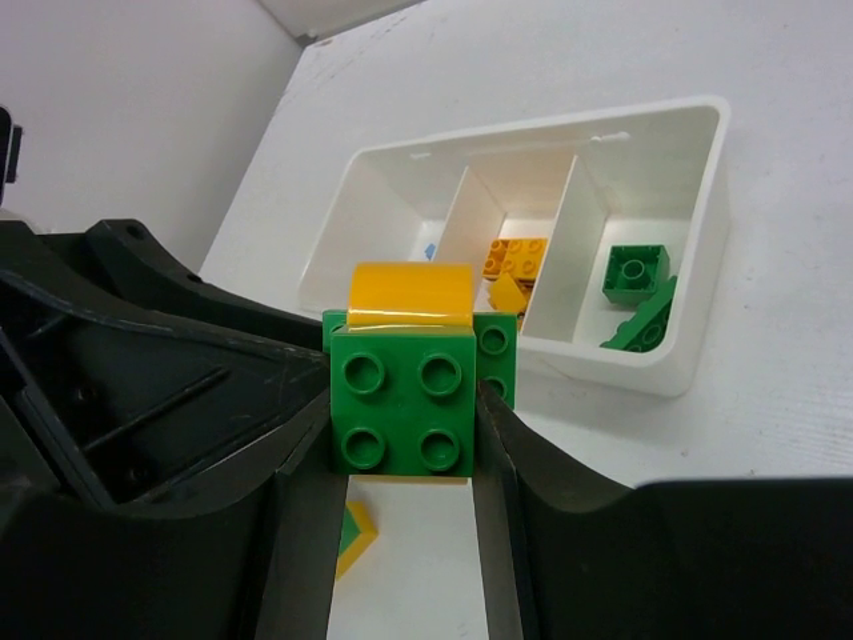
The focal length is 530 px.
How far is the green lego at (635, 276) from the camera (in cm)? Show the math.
Actual span ≈ 3.6 cm
Edge pixels: (635, 246), (635, 306)
Span in pixels = 306 - 246 = 60 px
Distance from the camera = focal length · actual span / span in pixels = 530 · 3.6 / 60 = 31.8 cm
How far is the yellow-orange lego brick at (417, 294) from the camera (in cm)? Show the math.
Actual span ≈ 3.1 cm
Edge pixels: (349, 294), (473, 294)
Span in pixels = 473 - 349 = 124 px
Distance from the camera = focal length · actual span / span in pixels = 530 · 3.1 / 124 = 13.2 cm
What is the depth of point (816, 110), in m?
0.312
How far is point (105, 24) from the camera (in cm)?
66.8
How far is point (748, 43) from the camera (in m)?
0.357
